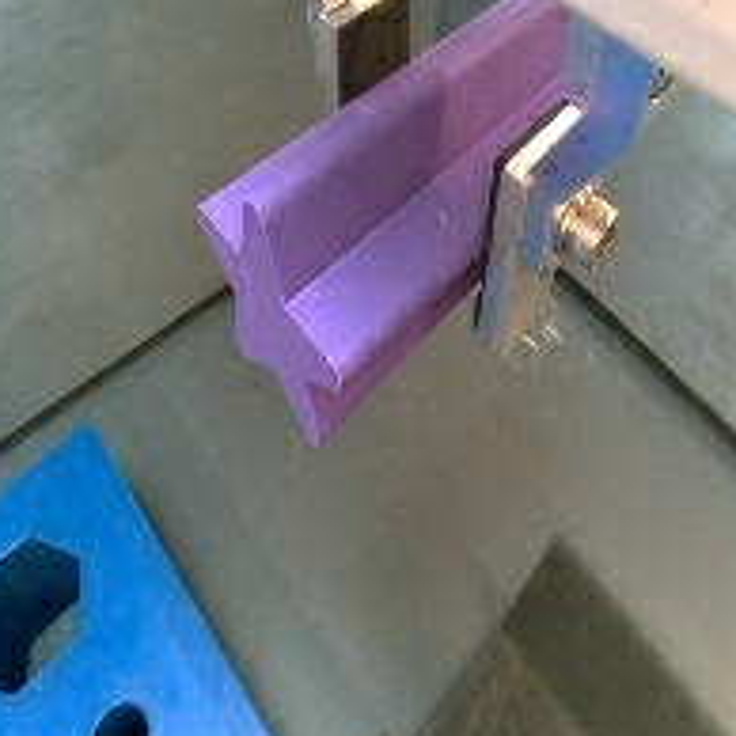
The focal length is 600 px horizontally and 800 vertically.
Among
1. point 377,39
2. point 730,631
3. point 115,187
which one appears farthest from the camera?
point 115,187

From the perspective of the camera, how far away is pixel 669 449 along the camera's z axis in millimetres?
306

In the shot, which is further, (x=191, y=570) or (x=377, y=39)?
(x=191, y=570)

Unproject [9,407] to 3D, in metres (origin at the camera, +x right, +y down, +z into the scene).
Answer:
(-0.177, 0.015, 0.300)

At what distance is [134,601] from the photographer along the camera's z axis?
0.22 meters

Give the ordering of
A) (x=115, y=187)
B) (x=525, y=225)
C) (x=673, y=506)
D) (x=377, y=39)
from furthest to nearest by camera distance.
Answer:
1. (x=115, y=187)
2. (x=673, y=506)
3. (x=377, y=39)
4. (x=525, y=225)

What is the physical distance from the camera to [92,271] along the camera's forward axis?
1.027 feet

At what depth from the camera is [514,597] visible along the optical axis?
27.1 centimetres

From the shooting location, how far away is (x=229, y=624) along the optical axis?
266 millimetres

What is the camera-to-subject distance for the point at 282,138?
355 millimetres

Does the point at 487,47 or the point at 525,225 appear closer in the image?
the point at 525,225

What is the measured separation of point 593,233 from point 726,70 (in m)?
0.04

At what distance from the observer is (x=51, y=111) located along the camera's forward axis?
299mm

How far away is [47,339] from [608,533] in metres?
0.29

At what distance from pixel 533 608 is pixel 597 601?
2.8 centimetres

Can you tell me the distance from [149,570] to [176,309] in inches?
5.45

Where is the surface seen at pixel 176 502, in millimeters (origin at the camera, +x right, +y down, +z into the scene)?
(-93, 49, 293)

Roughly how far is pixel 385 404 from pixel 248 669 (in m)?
0.12

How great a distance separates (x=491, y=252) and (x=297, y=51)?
0.28 meters

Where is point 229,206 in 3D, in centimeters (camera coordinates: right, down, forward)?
(-2.7, -2.4, 11.8)

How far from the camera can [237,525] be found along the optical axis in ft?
0.94

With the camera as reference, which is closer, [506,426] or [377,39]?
[377,39]

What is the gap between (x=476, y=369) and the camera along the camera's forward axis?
32.9 cm
